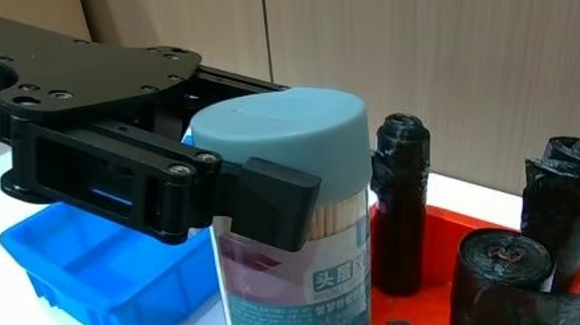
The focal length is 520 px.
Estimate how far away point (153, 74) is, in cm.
16.4
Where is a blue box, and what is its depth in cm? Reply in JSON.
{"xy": [84, 261], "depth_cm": 55.3}
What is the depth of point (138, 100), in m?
0.15
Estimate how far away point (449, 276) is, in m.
0.47
